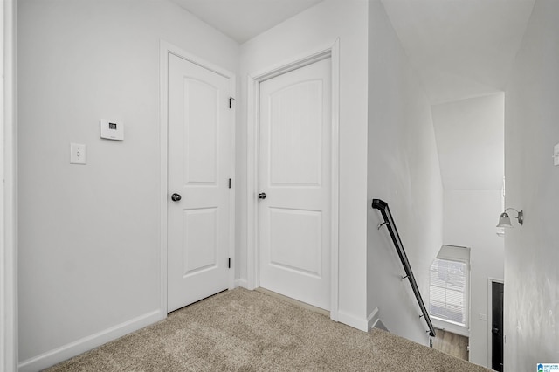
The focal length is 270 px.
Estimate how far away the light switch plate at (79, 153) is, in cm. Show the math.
Edge pixels: (77, 143), (77, 164)
True span ≈ 12.5 cm
Apparent span = 164 − 143 = 21 px
Depth = focal length × true span ÷ apparent span = 270 × 12.5 ÷ 21 = 160.7 cm
